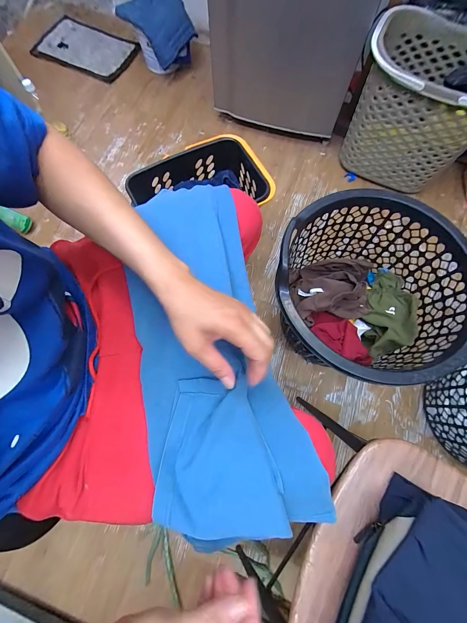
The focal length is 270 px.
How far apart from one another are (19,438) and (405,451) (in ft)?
1.64

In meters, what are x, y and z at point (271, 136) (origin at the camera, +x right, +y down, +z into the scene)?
(0.163, -0.748, 1.139)

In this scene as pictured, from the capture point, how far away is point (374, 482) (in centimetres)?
39.1

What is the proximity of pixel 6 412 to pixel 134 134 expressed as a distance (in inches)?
48.69

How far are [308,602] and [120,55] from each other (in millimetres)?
1970

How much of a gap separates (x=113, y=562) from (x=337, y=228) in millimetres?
1094

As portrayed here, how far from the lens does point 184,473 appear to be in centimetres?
30.9

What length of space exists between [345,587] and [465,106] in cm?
112.7

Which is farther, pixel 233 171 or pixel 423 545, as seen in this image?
pixel 233 171

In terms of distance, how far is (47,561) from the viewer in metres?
0.71

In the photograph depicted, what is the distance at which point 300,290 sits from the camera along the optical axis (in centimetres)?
70.9

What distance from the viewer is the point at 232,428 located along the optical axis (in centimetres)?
32.2

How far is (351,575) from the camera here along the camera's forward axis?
35.5 cm

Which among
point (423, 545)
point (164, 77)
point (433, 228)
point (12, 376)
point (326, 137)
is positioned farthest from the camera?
point (164, 77)

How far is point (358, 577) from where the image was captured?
0.35 meters

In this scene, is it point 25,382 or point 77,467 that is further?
point 77,467

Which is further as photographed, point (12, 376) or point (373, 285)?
point (373, 285)

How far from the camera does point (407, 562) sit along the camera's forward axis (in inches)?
12.38

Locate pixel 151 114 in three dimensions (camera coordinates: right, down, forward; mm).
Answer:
(-357, -862, 1166)

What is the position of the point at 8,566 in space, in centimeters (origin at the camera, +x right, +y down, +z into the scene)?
(-58.7, 66.7, 69.6)

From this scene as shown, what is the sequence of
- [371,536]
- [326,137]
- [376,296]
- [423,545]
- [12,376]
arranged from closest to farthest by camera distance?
1. [12,376]
2. [423,545]
3. [371,536]
4. [376,296]
5. [326,137]

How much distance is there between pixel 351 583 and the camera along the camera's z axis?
351mm

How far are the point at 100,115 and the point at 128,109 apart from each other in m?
0.12
